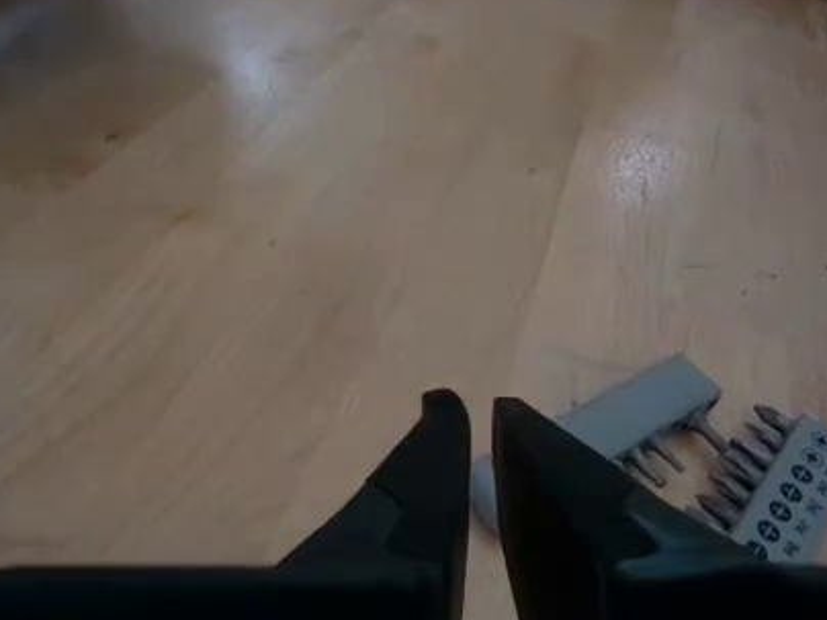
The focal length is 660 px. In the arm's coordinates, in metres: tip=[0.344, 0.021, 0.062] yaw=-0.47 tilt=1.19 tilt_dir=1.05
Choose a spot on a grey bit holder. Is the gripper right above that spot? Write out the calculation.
Grey bit holder: pixel (670, 391)
Where the gripper would land: (420, 601)
Error right in the picture ≈ 0.074 m
Error up in the picture ≈ 0.062 m
Picture right, in the arm's axes = (cos(yaw), sin(yaw)) = (cos(-0.47), sin(-0.47)) = (0.892, -0.453)
Picture up, in the arm's axes = (-sin(yaw), cos(yaw)) = (0.453, 0.892)
Move = error right * picture right + error up * picture up = 0.074 * (0.892, -0.453) + 0.062 * (0.453, 0.892) = (0.094, 0.022) m
Goal = tip + move = (0.344, 0.021) + (0.094, 0.022) = (0.438, 0.043) m
Distance to move = sqrt(0.094^2 + 0.022^2) = 0.097 m
Lined up (within 0.02 m)? 0.097 >= 0.02, so no
